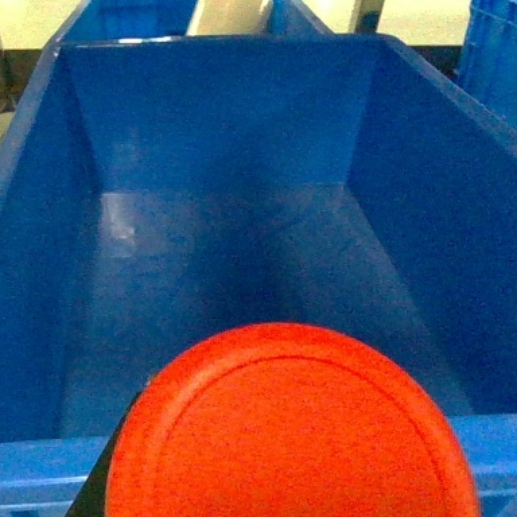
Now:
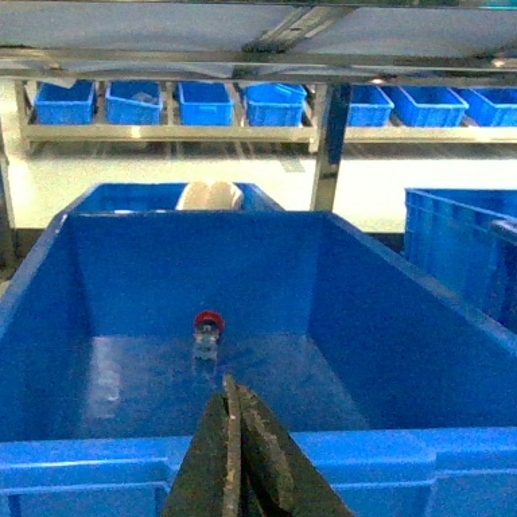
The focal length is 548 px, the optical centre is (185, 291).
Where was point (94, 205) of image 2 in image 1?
[93, 19]
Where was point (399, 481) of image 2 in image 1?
[505, 489]
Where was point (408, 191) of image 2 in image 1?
out of view
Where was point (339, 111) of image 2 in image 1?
out of view
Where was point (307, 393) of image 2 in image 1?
[345, 262]
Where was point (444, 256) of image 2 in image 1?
[511, 80]
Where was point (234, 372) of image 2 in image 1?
[263, 235]
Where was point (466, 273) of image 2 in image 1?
out of view
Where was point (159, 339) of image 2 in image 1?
[176, 195]
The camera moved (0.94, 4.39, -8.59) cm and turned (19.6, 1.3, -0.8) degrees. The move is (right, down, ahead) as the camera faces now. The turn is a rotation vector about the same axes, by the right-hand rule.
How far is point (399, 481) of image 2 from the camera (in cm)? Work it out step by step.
Match in image 1: (505, 489)
Lens distortion: small
Without the rotation = (505, 489) rotated by (-19.6, -1.3, 0.8) degrees = (551, 743)
Parallax in y = 743 - 481 = 262 px
Pixels from centre = 743 - 291 = 452 px
Depth = (focal length * move down - pixels from centre * move ahead) / parallax = (548 * 4.39 - 452 * (-8.59)) / 262 = (2405.72 - (-3882.68)) / 262 = 6288.4 / 262 = 24.0 cm
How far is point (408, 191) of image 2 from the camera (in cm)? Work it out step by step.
Match in image 1: out of view, so can't triangulate
Estimated depth: about 109.0 cm
